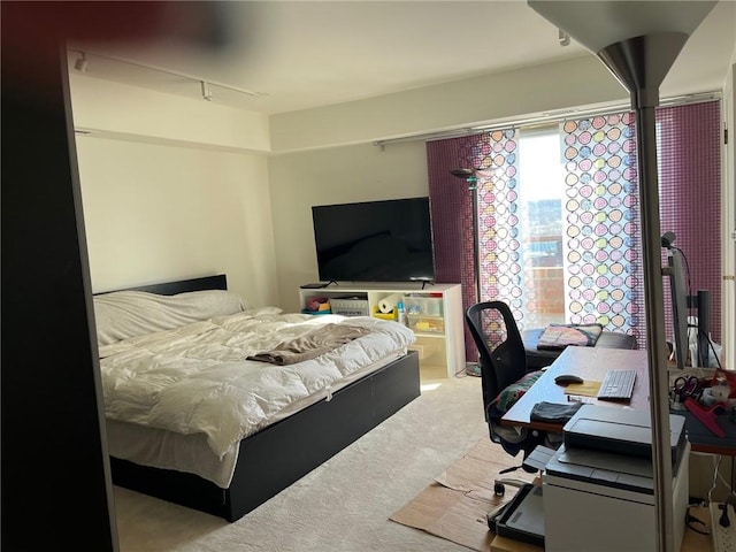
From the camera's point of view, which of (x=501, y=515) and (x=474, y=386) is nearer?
(x=501, y=515)

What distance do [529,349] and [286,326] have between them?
179 centimetres

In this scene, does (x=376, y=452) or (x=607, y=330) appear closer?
(x=376, y=452)

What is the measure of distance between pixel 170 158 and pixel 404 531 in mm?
3734

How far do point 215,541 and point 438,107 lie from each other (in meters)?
3.55

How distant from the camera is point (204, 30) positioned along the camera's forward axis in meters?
3.06

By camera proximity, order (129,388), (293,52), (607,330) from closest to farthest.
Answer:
(129,388) → (293,52) → (607,330)

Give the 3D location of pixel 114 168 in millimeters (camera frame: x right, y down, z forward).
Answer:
(-2019, -856, 4383)

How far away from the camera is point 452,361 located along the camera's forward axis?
4.71m

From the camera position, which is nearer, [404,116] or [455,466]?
[455,466]

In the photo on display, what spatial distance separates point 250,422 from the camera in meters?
2.61

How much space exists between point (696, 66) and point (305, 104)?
3.06 metres

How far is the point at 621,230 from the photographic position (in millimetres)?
4125

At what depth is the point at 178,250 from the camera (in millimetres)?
4914

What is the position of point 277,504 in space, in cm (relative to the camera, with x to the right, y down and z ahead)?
(-46, 115, 278)

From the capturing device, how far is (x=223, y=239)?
17.6ft

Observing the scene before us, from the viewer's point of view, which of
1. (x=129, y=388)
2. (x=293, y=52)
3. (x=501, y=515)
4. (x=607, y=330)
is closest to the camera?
(x=501, y=515)

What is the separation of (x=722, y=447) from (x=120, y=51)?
11.8ft

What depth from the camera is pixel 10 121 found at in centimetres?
56

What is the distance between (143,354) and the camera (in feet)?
11.5

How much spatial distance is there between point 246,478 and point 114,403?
0.81m

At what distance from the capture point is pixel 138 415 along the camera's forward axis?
2.79 metres

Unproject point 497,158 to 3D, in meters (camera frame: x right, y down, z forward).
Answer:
(1.09, -0.99, 4.62)
